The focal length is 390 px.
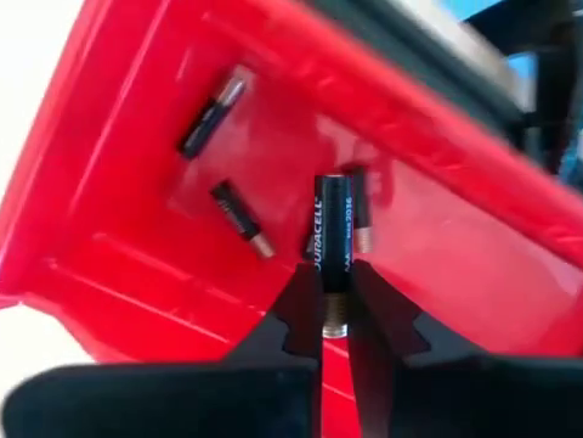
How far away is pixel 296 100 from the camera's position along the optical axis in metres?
0.185

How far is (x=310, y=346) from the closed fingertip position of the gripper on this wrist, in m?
0.048

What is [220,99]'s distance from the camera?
176 millimetres

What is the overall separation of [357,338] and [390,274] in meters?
0.139

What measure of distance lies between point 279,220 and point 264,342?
0.142 m

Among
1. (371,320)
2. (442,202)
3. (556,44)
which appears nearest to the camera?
(371,320)

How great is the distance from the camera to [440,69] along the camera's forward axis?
18.0 cm

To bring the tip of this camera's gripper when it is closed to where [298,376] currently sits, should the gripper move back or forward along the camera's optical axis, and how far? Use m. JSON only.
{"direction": "back", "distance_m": 0.075}

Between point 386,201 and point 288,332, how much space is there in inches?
5.89

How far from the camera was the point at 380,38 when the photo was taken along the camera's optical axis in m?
0.176

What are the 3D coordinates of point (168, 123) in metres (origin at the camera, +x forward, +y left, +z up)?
(0.177, 0.056, 0.043)

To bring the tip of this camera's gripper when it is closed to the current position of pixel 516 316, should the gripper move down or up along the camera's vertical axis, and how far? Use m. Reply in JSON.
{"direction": "down", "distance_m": 0.039}

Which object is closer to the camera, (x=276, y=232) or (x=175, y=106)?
(x=175, y=106)

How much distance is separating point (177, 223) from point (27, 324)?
11.0 centimetres

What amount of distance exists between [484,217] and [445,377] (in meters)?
0.184

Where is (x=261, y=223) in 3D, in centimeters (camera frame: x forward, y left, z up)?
(20.4, 1.5, -0.2)

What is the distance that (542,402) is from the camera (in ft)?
0.115

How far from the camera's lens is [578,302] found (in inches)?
8.96

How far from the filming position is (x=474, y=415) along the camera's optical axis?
1.58 inches

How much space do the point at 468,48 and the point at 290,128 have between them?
89mm

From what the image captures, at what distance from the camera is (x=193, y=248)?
0.676ft

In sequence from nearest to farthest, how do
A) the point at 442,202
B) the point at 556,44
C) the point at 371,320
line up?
the point at 371,320 < the point at 556,44 < the point at 442,202

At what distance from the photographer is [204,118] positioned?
177 millimetres

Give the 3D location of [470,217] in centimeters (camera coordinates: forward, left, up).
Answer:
(20.8, -9.6, 0.1)

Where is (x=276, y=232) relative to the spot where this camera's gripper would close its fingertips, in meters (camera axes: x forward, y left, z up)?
(0.096, 0.019, 0.012)

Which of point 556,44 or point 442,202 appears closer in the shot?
point 556,44

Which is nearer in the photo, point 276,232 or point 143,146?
point 143,146
